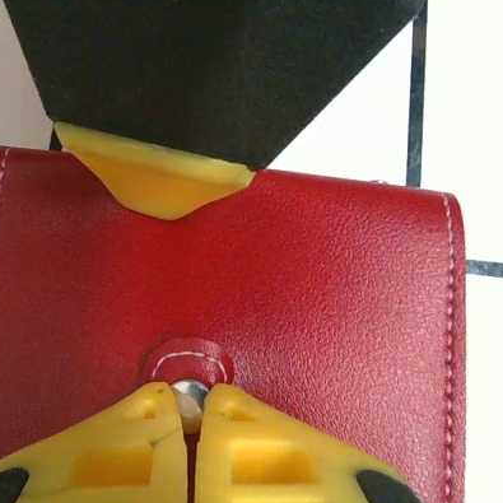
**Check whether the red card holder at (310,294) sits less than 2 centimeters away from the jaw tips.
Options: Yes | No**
No

